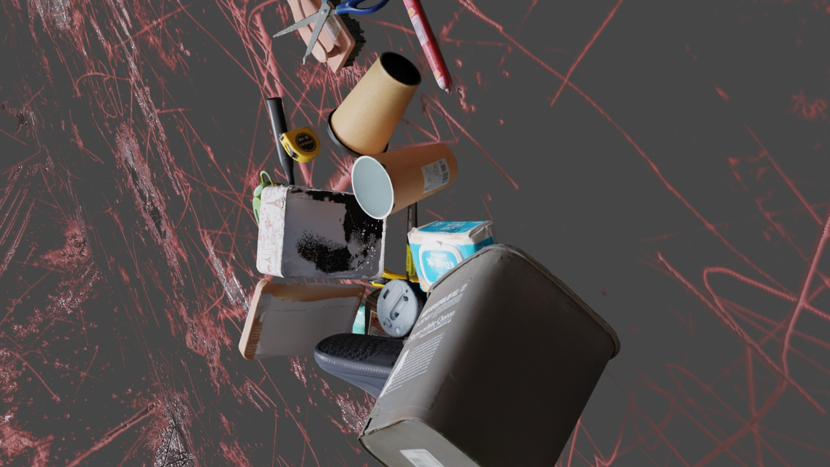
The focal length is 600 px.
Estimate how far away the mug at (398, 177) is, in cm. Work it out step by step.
Opposite edges: (352, 189), (458, 169)
Actual size across the line of sight ≈ 13.5 cm
Size in the image = √((458 - 352)² + (189 - 169)²) = 108 px
Depth = focal length · actual size / size in the image = 600 · 13.5 / 108 = 75.0 cm
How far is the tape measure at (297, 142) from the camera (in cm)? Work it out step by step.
Opposite edges: (279, 142), (320, 142)
Actual size across the line of sight ≈ 6.6 cm
Size in the image = 320 - 279 = 41 px
Depth = focal length · actual size / size in the image = 600 · 6.6 / 41 = 96.6 cm
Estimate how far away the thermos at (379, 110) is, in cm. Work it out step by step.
Opposite edges: (414, 64), (342, 148)
Actual size across the line of sight ≈ 14.6 cm
Size in the image = √((414 - 342)² + (148 - 64)²) = 111 px
Depth = focal length · actual size / size in the image = 600 · 14.6 / 111 = 78.9 cm
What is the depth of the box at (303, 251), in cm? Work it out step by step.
Opposite edges: (302, 186), (302, 356)
Actual size across the line of sight ≈ 25.2 cm
Size in the image = 356 - 186 = 170 px
Depth = focal length · actual size / size in the image = 600 · 25.2 / 170 = 88.9 cm
